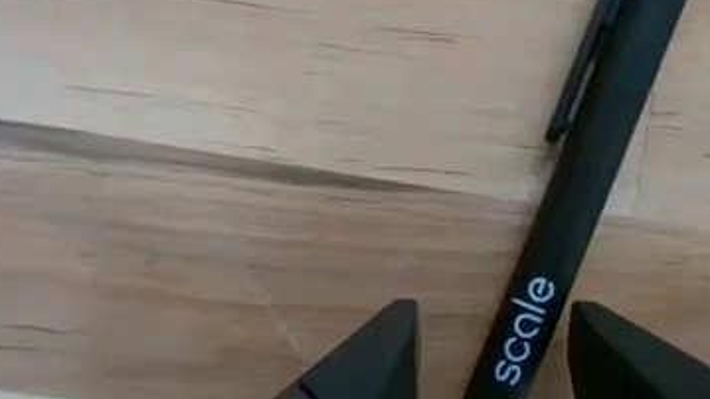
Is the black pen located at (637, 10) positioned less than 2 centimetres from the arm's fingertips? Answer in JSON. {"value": false}
